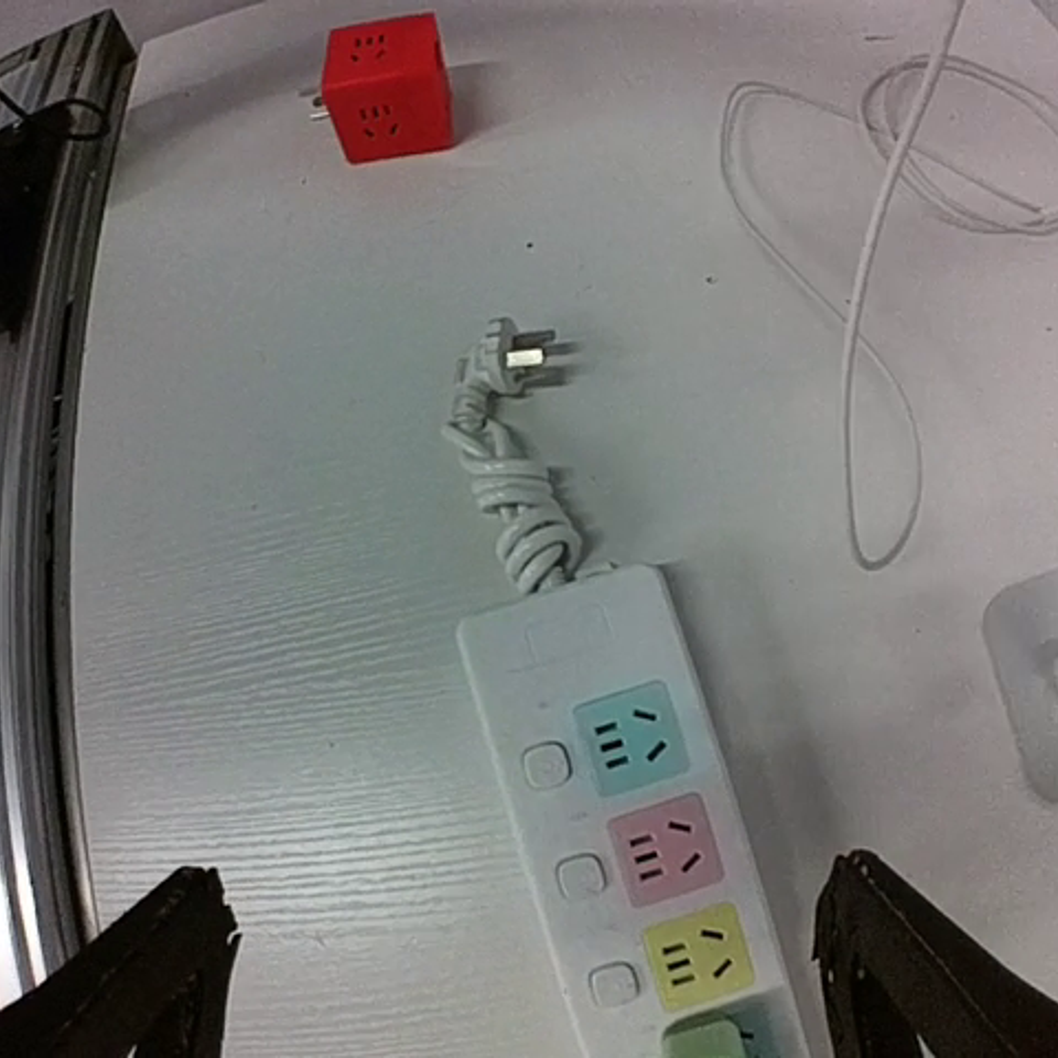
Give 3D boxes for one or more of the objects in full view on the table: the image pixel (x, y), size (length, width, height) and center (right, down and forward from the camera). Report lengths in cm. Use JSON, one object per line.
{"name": "white cable", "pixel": [538, 547], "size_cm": [11.2, 4.8, 2.9], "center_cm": [-0.8, -2.8, 30.8]}

